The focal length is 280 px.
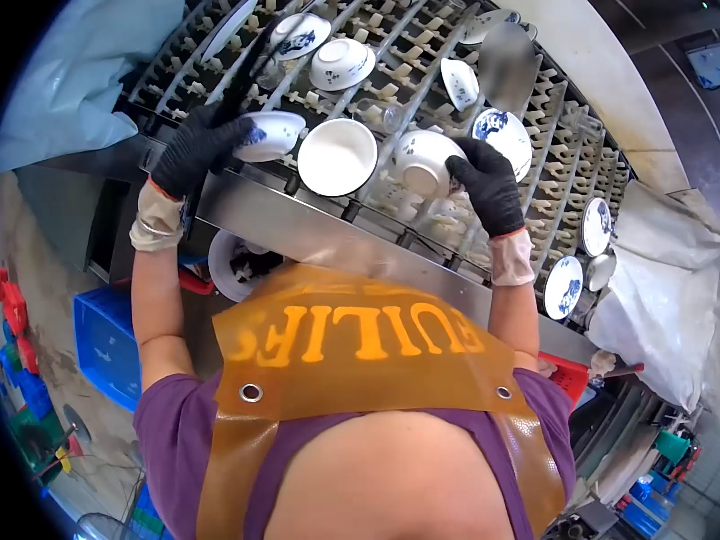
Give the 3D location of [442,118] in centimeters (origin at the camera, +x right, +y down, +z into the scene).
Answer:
(14.5, -28.2, 43.9)

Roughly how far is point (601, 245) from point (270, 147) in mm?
776

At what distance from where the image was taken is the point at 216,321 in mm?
233

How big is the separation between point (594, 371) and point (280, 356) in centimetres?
95.7

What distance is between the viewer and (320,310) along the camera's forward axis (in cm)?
23.1

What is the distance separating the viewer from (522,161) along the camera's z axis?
44.0 cm

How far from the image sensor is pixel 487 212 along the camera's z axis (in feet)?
0.957

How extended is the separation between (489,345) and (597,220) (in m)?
0.581

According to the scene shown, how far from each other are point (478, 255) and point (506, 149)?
0.719 ft

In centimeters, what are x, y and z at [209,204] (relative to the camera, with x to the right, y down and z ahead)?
(-25.5, -10.5, 40.3)

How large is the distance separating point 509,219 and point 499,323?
152 millimetres

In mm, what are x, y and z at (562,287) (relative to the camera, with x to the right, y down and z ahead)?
(476, 44, 529)

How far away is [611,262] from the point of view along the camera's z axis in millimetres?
484

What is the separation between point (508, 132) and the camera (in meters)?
0.423

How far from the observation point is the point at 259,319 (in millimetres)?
229

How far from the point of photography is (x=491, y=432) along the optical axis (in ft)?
0.475

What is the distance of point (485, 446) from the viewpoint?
136mm
